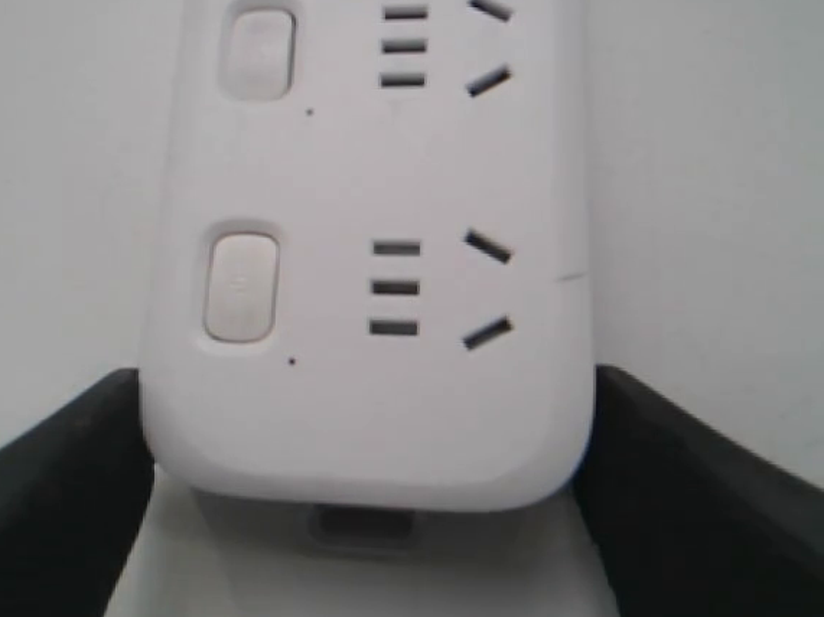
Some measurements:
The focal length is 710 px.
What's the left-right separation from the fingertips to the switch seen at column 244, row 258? Around 2 cm to the left.
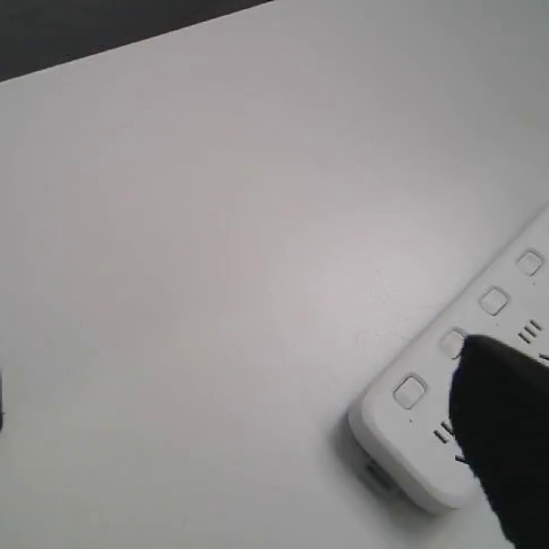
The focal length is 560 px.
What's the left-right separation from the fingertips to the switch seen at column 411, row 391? Around 10 cm to the right.
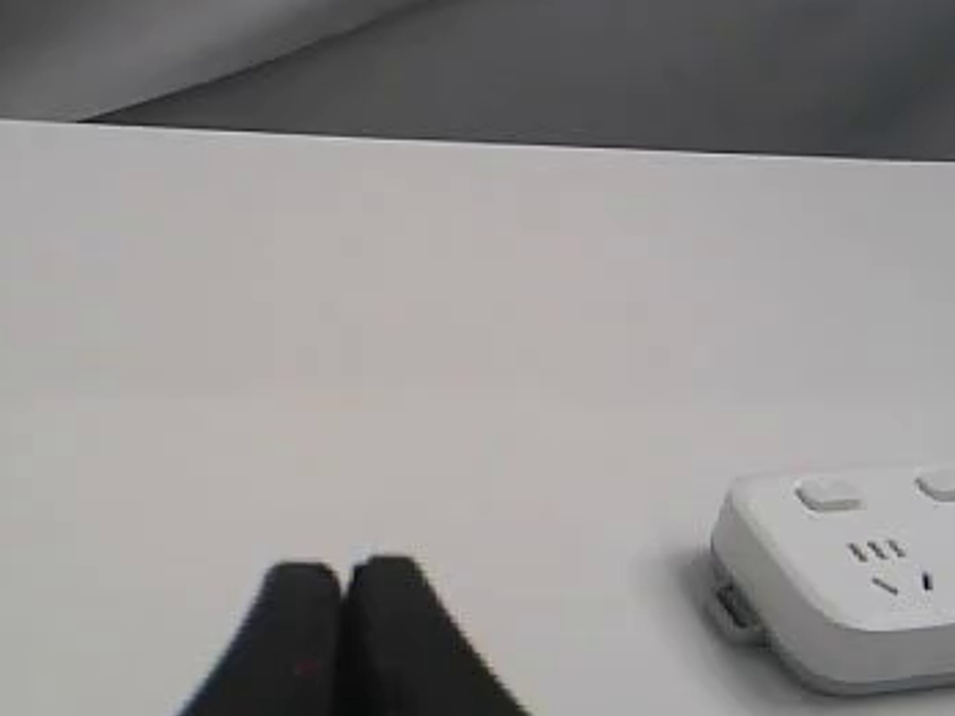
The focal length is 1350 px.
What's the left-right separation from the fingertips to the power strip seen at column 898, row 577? Around 16 cm to the right.
